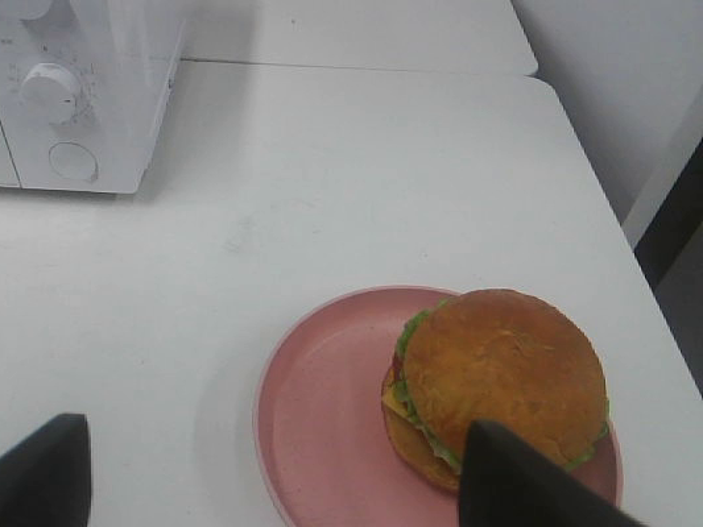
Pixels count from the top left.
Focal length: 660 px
Checking alignment with the burger at (505, 370): does the arm go left or right?
right

Still short of the burger at (505, 370) after the jaws advance 38 cm straight ahead? True or false?
false

In this picture, the round pink plate at (322, 447) is left of the gripper or right?
right

